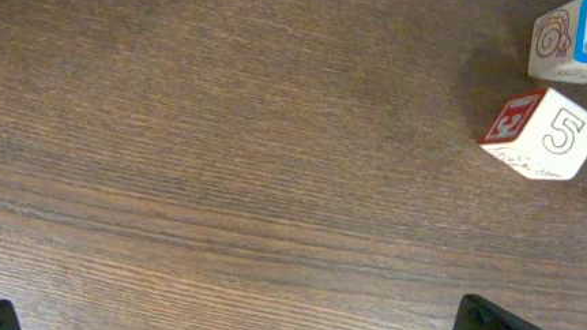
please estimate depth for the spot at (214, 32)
21.8cm or so.
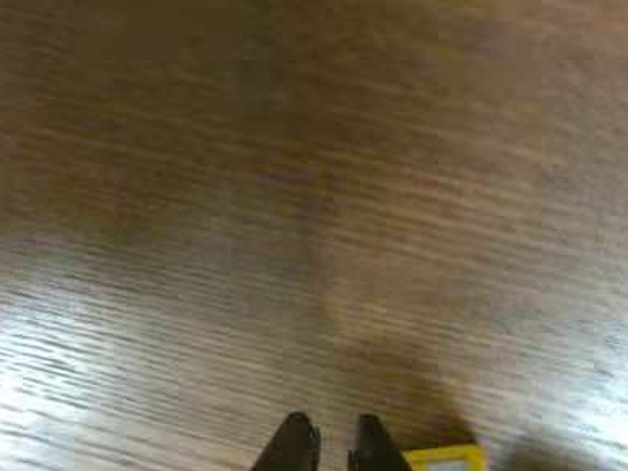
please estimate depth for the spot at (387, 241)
10.2cm or so.
